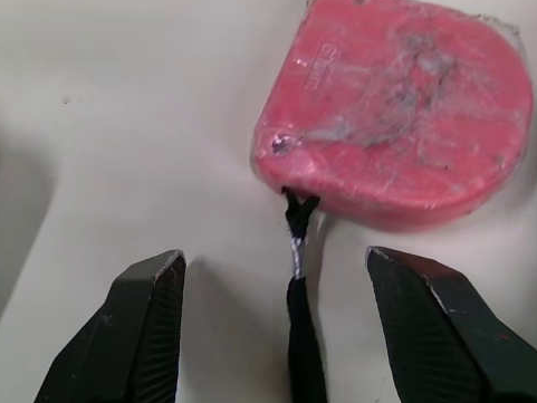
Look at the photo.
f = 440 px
Q: How much jaw opening does the pink tape measure require, in m?
A: 0.058 metres
